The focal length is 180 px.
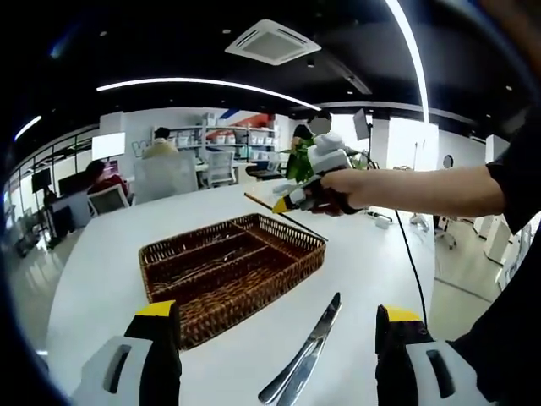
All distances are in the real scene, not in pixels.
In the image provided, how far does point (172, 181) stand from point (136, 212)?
0.457 meters

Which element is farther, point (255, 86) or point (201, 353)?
point (255, 86)

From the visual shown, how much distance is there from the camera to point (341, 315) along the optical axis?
24.4cm

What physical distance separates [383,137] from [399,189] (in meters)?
4.860

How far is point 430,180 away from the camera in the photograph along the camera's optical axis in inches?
7.24

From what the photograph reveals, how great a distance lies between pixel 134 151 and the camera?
3.082m

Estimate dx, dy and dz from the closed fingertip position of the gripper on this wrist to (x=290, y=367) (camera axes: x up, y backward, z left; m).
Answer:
(-0.132, -0.039, -0.015)

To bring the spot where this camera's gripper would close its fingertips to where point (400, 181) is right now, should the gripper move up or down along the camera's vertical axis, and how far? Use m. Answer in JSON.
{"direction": "up", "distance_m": 0.106}

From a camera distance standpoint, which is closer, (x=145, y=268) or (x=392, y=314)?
(x=392, y=314)

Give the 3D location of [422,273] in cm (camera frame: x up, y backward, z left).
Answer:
(-13.4, -32.1, -35.1)

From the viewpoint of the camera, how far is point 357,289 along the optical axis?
11.84 inches

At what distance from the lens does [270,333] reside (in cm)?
21.5

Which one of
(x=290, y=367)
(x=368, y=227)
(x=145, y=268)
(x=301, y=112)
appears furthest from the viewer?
(x=301, y=112)

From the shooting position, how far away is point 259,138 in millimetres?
5119

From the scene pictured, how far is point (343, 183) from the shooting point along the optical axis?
273 mm

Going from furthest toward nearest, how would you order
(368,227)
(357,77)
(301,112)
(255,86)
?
(301,112) → (255,86) → (357,77) → (368,227)

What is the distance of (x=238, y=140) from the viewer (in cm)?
463.0

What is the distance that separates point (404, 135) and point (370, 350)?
4.917 m

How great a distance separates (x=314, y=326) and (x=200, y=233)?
334mm

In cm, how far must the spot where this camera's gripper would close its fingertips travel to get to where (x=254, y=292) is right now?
13.1

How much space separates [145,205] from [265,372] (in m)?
0.939

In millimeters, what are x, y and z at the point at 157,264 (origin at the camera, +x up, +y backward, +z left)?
(-86, -273, 232)

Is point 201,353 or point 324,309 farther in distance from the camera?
point 324,309

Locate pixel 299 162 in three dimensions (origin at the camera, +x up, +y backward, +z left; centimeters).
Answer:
(24.9, -76.3, -8.8)

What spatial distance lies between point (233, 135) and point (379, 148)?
3981 mm

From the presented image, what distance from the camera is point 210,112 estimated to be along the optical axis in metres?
3.959

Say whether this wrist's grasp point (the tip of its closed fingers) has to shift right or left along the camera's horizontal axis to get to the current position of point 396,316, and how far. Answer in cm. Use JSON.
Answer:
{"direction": "right", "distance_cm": 6.8}
